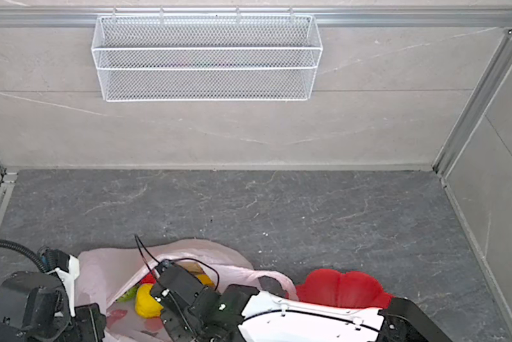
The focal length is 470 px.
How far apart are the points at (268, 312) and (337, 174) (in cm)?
72.8
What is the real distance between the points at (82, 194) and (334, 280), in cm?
64.2
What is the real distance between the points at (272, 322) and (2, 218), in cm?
80.4
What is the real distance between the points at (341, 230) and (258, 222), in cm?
19.6
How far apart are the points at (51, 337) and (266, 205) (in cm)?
71.1
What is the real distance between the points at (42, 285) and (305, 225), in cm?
74.3
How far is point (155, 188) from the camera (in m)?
1.198
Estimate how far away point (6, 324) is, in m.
0.499
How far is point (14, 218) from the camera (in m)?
1.137
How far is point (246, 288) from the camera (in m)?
0.649
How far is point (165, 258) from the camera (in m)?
0.793
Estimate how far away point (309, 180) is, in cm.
121.8
